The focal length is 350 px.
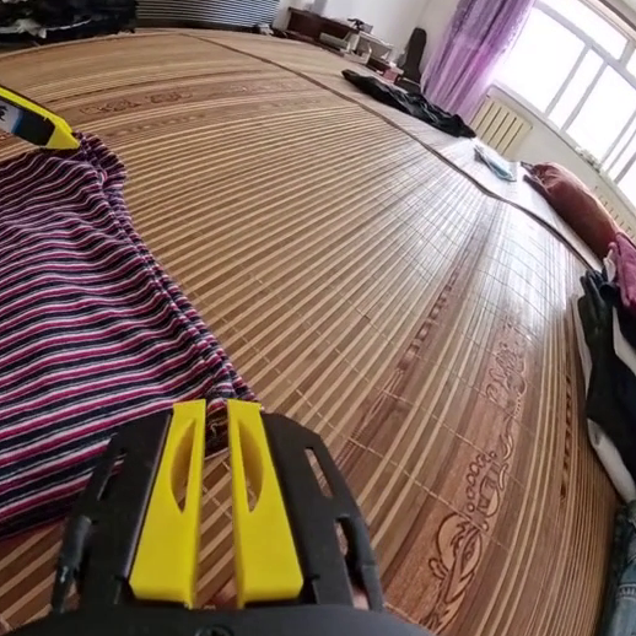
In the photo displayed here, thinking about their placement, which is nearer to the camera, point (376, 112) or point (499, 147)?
point (376, 112)

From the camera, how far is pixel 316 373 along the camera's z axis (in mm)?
375

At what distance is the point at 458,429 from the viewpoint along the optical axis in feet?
1.30

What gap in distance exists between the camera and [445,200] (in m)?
0.91

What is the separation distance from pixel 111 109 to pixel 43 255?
0.54 metres

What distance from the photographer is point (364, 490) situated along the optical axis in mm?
302

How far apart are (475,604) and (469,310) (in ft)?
1.43

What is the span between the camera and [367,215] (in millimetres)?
658

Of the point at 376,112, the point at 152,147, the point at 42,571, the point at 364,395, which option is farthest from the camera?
the point at 376,112

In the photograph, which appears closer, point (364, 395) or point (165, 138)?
point (364, 395)

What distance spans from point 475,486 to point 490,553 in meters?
0.08

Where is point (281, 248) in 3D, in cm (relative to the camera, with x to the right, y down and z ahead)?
(-4.8, -9.8, 48.9)

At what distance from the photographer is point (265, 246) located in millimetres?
478

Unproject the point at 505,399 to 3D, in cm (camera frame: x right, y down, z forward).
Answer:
(27.3, 10.6, 46.8)

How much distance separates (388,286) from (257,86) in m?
0.89

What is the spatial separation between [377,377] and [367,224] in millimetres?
329

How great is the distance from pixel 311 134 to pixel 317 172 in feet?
0.73

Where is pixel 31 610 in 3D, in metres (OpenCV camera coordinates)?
(-0.188, 0.207, 0.129)

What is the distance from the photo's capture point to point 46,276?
0.28 metres

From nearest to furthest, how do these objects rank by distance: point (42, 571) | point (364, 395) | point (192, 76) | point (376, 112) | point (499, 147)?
point (42, 571) < point (364, 395) < point (192, 76) < point (376, 112) < point (499, 147)

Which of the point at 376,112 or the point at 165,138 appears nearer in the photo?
the point at 165,138

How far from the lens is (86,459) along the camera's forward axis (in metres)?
0.21

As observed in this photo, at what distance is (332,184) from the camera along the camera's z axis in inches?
26.95
